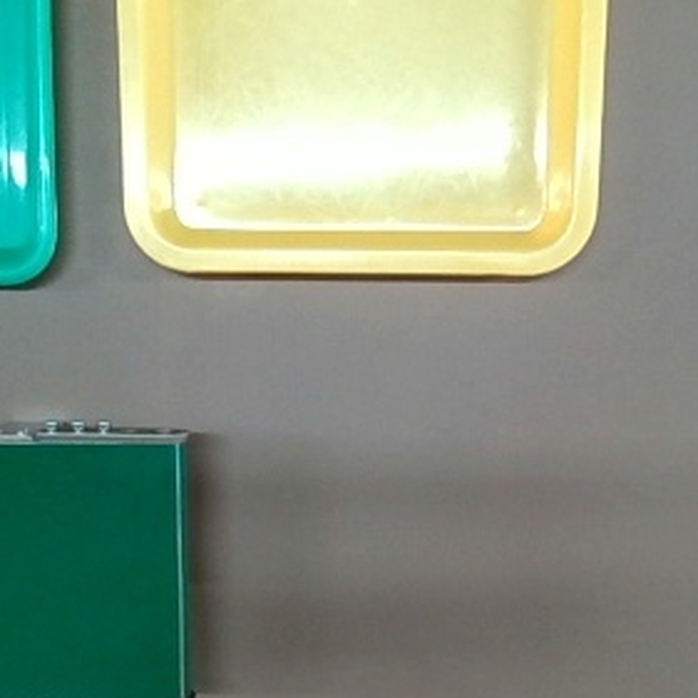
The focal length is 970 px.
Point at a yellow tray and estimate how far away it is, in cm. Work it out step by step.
Pixel: (368, 48)
Opposite edges: (122, 72), (602, 72)
Size in the image = 602 - 122 = 480 px
Actual size ≈ 26.6 cm
Depth = focal length · actual size / size in the image = 970 · 26.6 / 480 = 53.8 cm
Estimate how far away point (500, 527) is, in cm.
59.4
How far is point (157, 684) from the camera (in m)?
0.545
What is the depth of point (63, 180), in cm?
55.9
